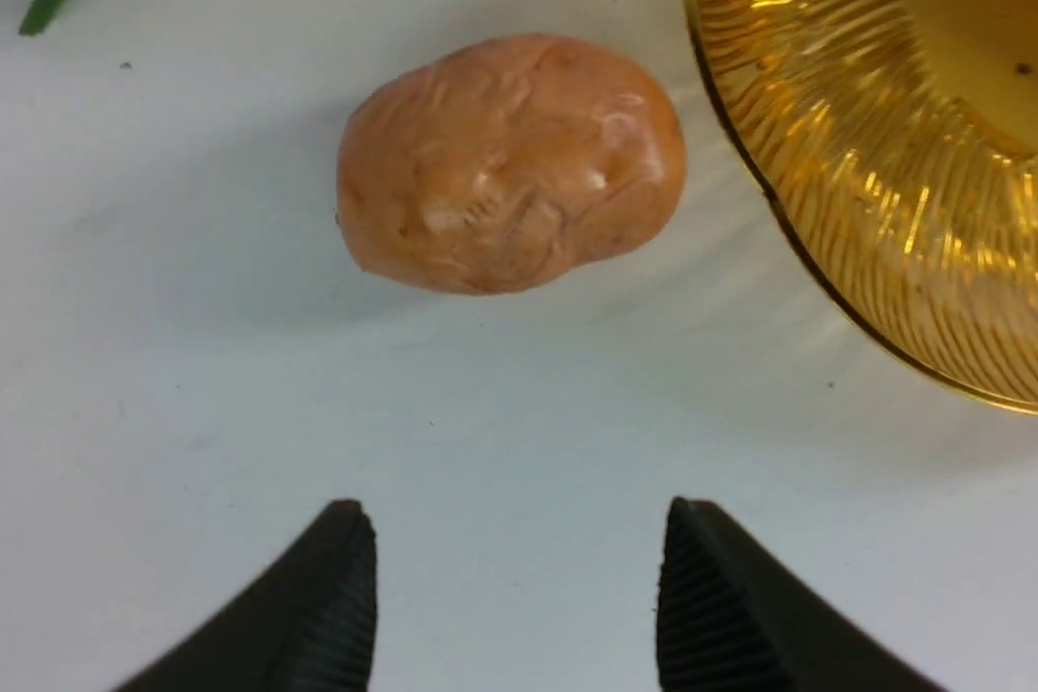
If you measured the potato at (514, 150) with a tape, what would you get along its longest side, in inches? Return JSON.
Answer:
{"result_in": 3.7}
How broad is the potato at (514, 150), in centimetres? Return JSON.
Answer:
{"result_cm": 6.4}
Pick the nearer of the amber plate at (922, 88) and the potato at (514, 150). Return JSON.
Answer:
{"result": "potato"}
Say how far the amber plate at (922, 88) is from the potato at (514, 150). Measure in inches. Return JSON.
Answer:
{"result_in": 5.3}
